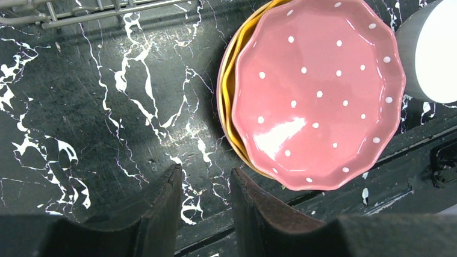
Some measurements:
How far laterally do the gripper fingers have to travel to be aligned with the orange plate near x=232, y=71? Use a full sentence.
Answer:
The arm's lateral step to align the jaws with the orange plate near x=232, y=71 is 24 mm right.
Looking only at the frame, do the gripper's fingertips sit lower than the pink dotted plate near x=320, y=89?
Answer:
Yes.
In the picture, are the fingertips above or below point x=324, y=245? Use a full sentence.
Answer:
The fingertips appear above point x=324, y=245 in the picture.
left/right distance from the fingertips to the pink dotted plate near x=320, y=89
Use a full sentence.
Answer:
Measured sideways from the fingers, the position of the pink dotted plate near x=320, y=89 is 118 mm right.
